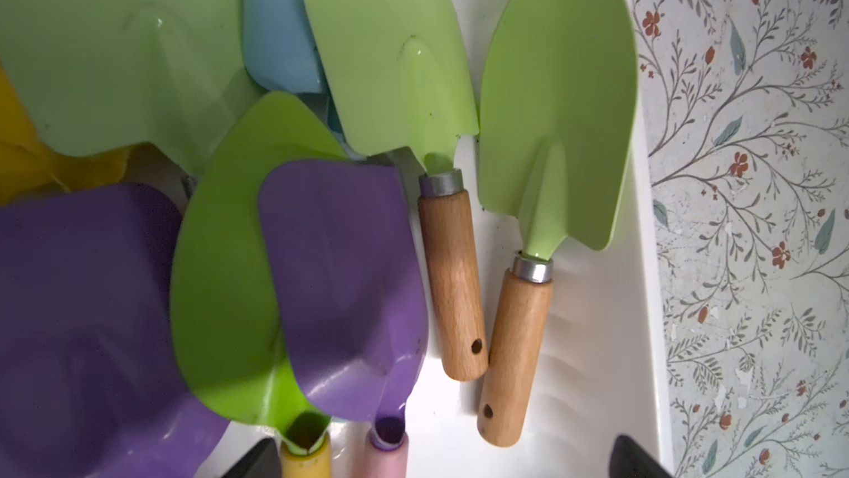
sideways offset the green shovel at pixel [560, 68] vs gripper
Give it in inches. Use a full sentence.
Centering the tool tip on the green shovel at pixel [560, 68] calls for a sideways translation of 1.7 in to the right.
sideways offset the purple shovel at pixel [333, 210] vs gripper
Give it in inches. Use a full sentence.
Centering the tool tip on the purple shovel at pixel [333, 210] calls for a sideways translation of 1.4 in to the left.
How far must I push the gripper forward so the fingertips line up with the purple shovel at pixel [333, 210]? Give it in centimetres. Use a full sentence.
The approach depth from the fingertips to the purple shovel at pixel [333, 210] is about 5.1 cm.
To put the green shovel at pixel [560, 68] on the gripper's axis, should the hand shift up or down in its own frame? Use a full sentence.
In the gripper's own frame, the vertical direction toward the green shovel at pixel [560, 68] is up.
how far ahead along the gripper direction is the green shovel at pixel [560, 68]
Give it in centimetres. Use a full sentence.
Depth-wise, along the approach, the green shovel at pixel [560, 68] lies in front of the fingers by 8.8 cm.
